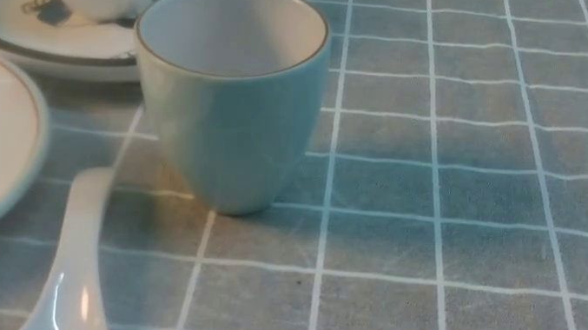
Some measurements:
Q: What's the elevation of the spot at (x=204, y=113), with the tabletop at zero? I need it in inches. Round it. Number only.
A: 2
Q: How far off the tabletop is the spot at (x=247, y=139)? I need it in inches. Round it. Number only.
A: 2
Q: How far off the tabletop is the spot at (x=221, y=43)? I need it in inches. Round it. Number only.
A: 2
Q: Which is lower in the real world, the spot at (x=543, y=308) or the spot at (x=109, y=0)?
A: spot at (x=543, y=308)
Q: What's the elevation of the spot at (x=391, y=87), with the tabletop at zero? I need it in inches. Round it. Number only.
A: 0
